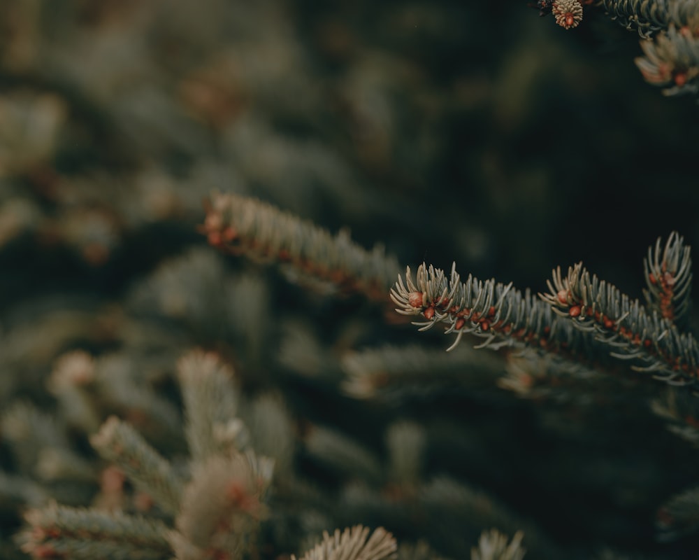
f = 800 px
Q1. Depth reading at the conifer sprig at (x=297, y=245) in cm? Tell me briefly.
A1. Roughly 38.4 cm.

